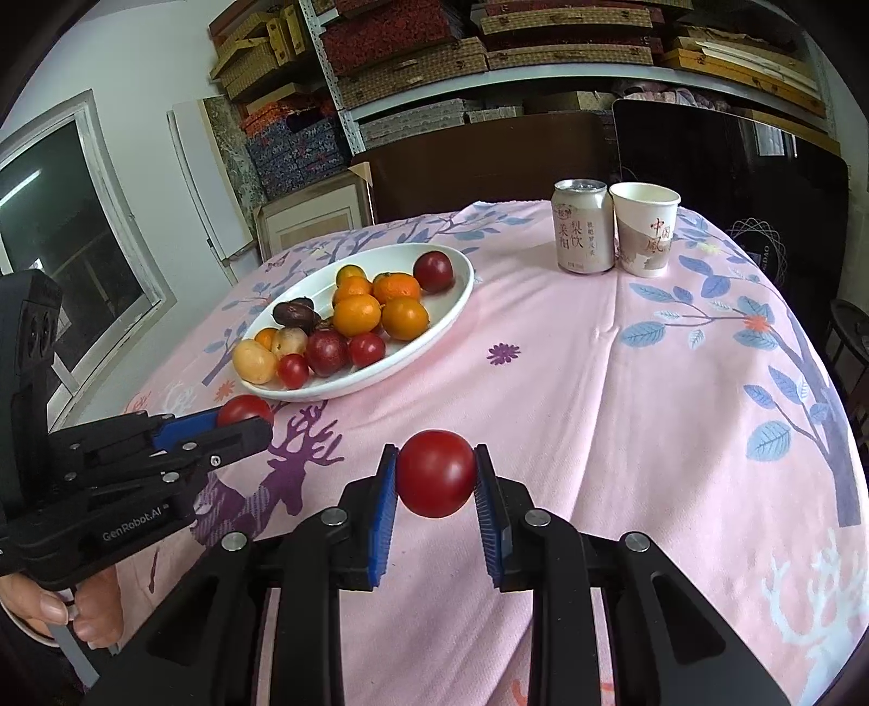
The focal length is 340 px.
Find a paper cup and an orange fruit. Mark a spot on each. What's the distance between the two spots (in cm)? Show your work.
Paper cup: pixel (644, 207), depth ≈ 22.5 cm
Orange fruit: pixel (405, 317), depth ≈ 26.4 cm
Difference across the image ≈ 22.8 cm
Depth difference = 26.4 - 22.5 = 3.9 cm
Distance = √(difference across the image² + depth difference²) = √(22.8² + 3.9²) = 23.1 cm
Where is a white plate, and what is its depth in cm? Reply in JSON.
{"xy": [324, 388], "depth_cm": 22.2}
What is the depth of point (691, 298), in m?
0.23
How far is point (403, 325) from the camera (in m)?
0.27
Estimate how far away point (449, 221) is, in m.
0.48
